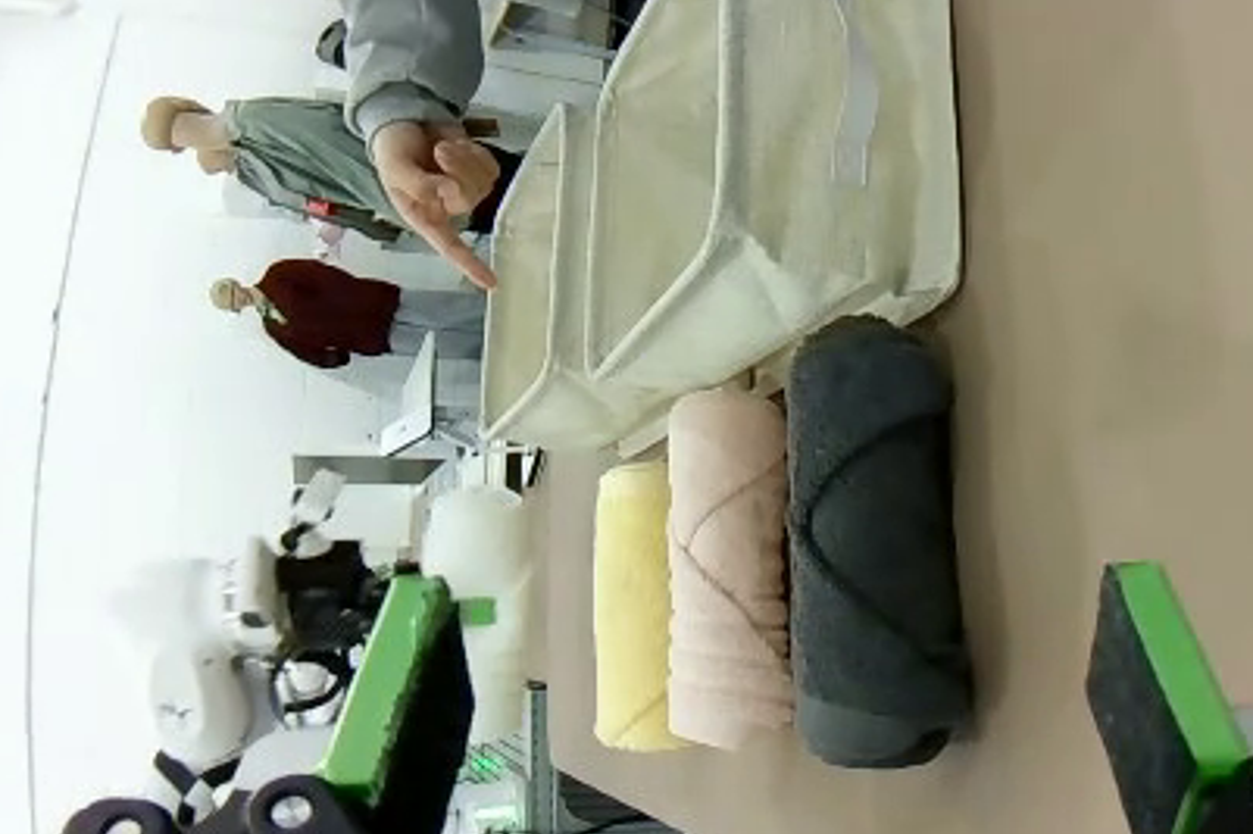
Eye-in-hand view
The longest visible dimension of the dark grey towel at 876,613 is 207 mm.
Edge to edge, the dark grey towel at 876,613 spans 73 mm.
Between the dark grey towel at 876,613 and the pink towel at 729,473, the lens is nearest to the dark grey towel.
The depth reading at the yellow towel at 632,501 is 806 mm.
